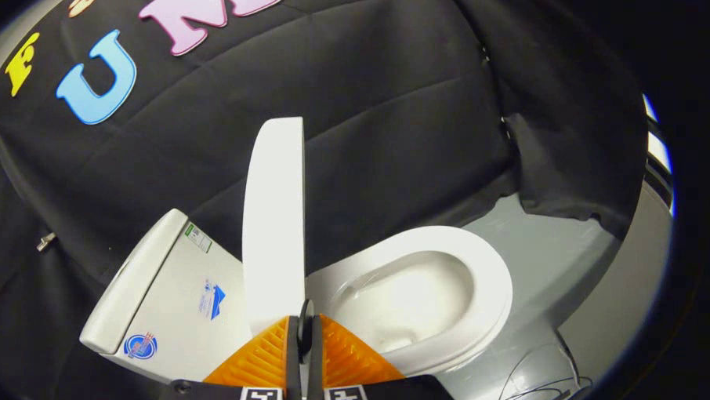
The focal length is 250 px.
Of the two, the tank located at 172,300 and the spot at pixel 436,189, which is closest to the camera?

the tank located at 172,300

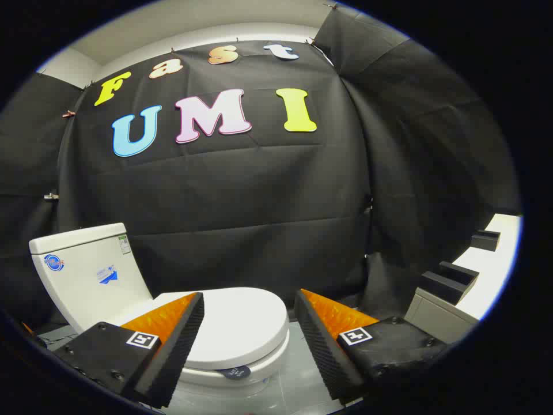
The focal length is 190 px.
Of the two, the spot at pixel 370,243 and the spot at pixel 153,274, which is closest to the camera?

the spot at pixel 153,274

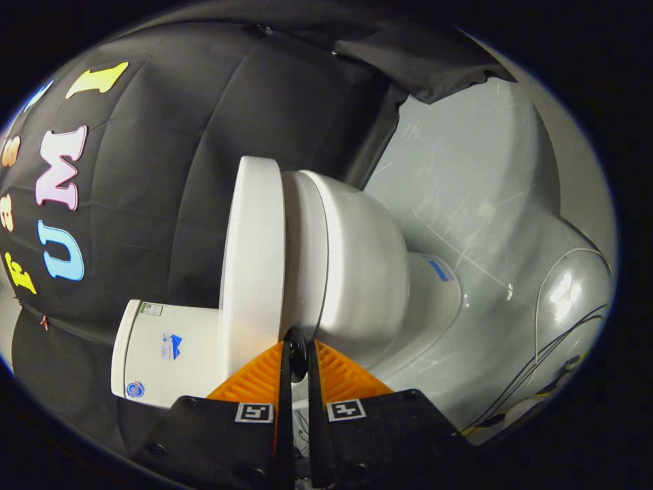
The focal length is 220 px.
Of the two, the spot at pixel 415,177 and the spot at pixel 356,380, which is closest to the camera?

the spot at pixel 356,380

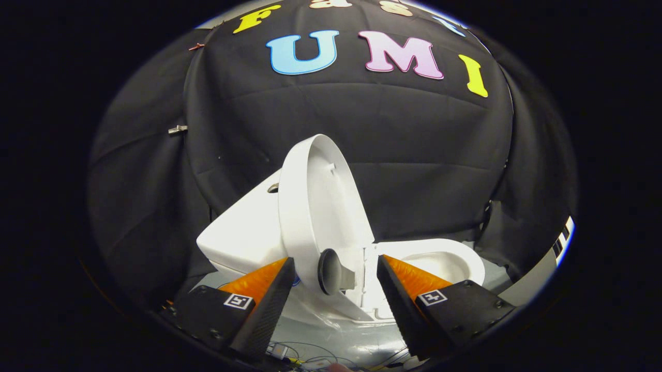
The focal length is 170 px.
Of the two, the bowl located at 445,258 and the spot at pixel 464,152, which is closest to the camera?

the bowl located at 445,258

